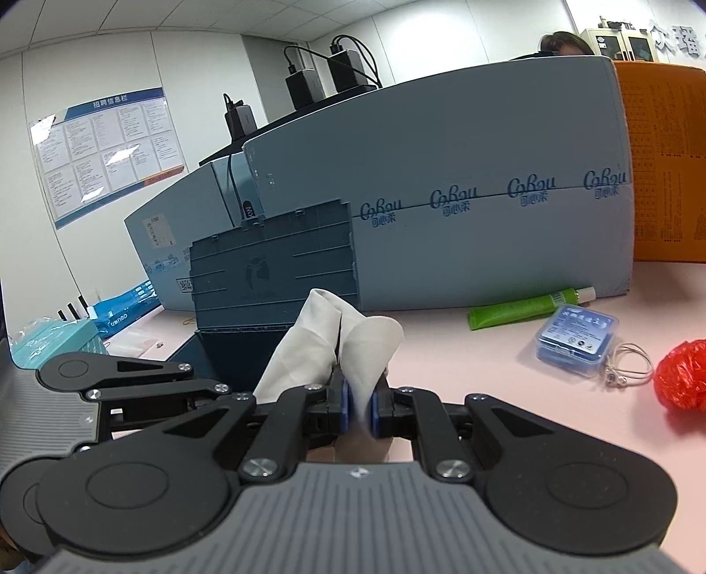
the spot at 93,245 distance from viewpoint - 1.595 metres.
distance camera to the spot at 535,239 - 0.316 metres.
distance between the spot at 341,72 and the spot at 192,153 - 2.435 metres.
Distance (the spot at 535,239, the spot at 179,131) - 2.739 metres.
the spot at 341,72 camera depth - 0.402 metres.
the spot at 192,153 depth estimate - 2.279 metres.
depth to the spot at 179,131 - 2.143 metres.
